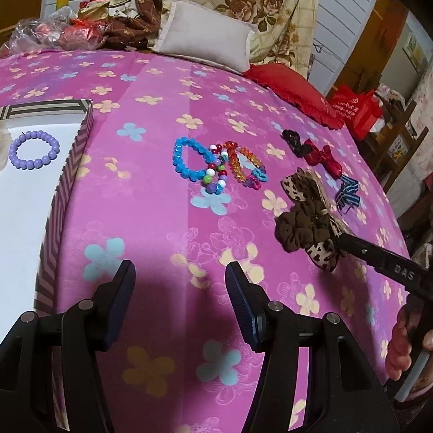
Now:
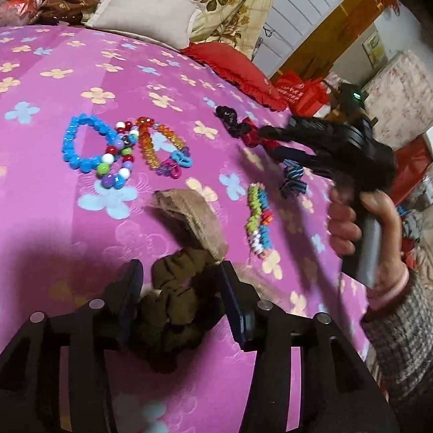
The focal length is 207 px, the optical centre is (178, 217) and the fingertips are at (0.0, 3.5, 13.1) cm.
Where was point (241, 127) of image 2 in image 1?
[303, 148]
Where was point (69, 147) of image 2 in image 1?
[180, 162]
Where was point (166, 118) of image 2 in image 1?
[245, 142]
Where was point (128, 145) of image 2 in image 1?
[222, 163]
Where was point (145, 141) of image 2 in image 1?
[233, 160]
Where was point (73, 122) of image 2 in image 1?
[178, 143]
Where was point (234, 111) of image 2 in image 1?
[297, 134]
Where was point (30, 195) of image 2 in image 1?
[154, 194]
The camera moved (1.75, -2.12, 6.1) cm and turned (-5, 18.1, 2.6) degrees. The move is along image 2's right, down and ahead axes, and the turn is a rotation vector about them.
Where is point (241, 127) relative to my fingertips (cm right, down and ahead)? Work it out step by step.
In image 1: (303, 148)
Lens distortion: too large to triangulate
Depth ≈ 29.5 cm
Right of the camera ≈ 9.8 cm
Down from the camera ≈ -14.3 cm
From the fingertips = (right, down, depth) - fingertips = (9.8, -14.3, 29.5) - (0.0, 3.5, 13.1) = (9.8, -17.8, 16.4) cm
Between the fingers? no
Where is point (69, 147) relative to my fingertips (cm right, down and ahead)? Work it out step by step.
In image 1: (180, 162)
Lens distortion: too large to triangulate
Depth ≈ 14.0 cm
Right of the camera ≈ -8.6 cm
Down from the camera ≈ -5.5 cm
From the fingertips = (right, down, depth) - fingertips = (-8.6, -5.5, 14.0) - (0.0, 3.5, 13.1) = (-8.6, -9.0, 0.9) cm
Between the fingers? no
